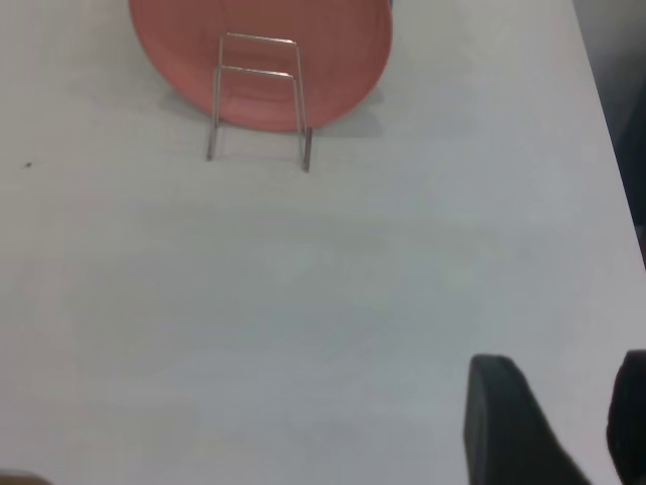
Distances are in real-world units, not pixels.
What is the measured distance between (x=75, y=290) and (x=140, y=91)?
0.688ft

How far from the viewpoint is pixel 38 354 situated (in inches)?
17.32

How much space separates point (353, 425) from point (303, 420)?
0.116 ft

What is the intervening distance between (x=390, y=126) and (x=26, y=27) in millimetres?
371

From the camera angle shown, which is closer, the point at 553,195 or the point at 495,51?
the point at 553,195

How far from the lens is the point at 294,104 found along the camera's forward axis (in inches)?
21.63

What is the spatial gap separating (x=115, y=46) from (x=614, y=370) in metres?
0.528

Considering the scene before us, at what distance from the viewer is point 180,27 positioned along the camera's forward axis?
51.2cm

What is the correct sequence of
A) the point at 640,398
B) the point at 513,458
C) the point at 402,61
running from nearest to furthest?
the point at 513,458
the point at 640,398
the point at 402,61

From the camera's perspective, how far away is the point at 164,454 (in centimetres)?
41.0

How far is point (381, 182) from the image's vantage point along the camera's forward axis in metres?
0.541

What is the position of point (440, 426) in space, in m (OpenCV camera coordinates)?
(0.086, 0.126, 0.432)

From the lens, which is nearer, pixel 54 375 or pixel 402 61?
pixel 54 375

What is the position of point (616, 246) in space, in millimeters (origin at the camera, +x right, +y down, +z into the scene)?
(252, -1, 523)

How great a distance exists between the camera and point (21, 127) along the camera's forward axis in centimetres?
54.5

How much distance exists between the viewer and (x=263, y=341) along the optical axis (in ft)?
1.497

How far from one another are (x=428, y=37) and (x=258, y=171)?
249mm

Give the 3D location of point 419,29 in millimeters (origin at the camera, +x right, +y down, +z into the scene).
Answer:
(107, -229, 649)

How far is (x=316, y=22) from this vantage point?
1.673ft

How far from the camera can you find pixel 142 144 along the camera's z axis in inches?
21.44

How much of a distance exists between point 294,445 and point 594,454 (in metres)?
0.208

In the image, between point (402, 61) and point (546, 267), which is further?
point (402, 61)

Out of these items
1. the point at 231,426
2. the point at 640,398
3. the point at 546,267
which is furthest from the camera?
the point at 546,267
